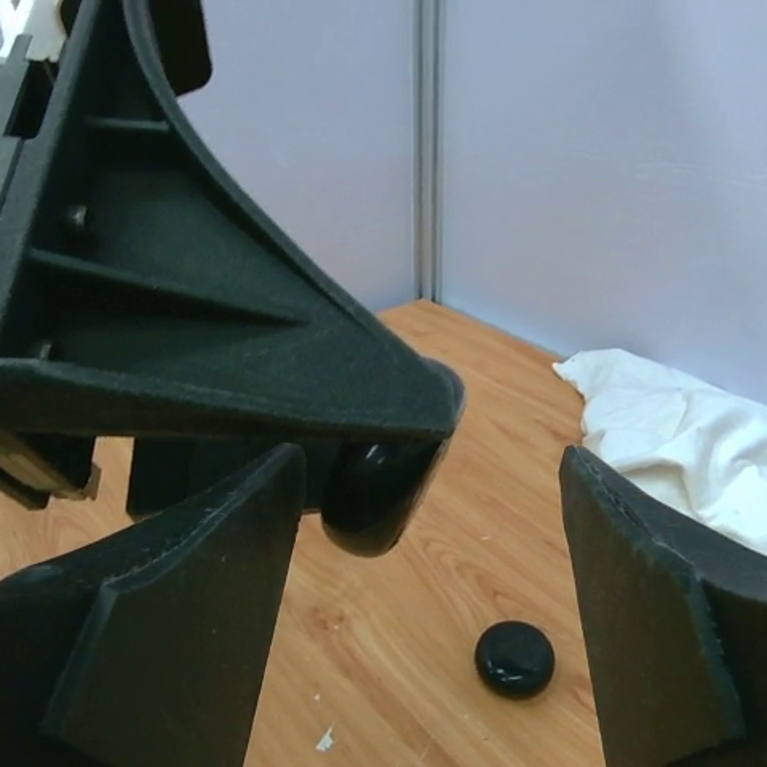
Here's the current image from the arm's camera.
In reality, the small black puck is 5 centimetres wide.
